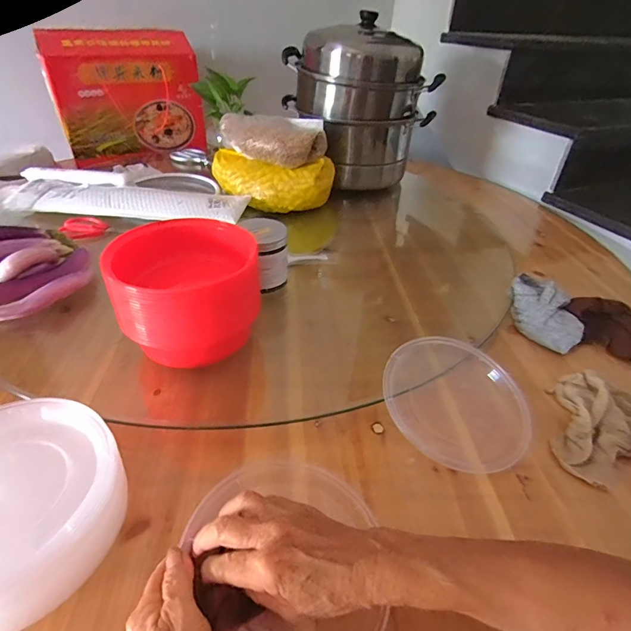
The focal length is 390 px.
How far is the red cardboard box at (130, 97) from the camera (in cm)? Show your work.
Edges: (50, 97), (200, 97)
Real size ≈ 42.8 cm
Size in the image = 200 - 50 = 150 px
Depth = focal length × real size / size in the image = 390 × 42.8 / 150 = 111.3 cm
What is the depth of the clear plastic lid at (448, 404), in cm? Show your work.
Edges: (385, 404), (528, 404)
Real size ≈ 16.9 cm
Size in the image = 528 - 385 = 143 px
Depth = focal length × real size / size in the image = 390 × 16.9 / 143 = 46.1 cm
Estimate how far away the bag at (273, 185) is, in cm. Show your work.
Edges: (211, 174), (333, 183)
Real size ≈ 26.2 cm
Size in the image = √((333 - 211)² + (183 - 174)²) = 122 px
Depth = focal length × real size / size in the image = 390 × 26.2 / 122 = 83.8 cm
